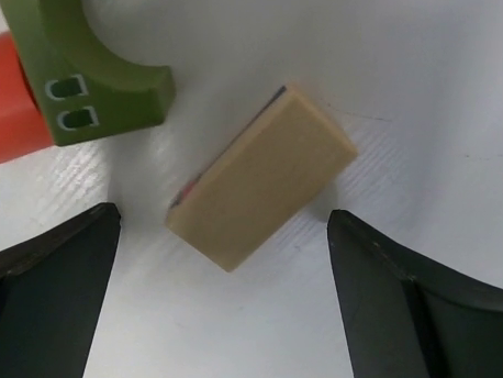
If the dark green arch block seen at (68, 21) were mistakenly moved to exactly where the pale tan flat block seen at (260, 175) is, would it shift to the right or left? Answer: right
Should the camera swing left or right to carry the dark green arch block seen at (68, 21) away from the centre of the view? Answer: right
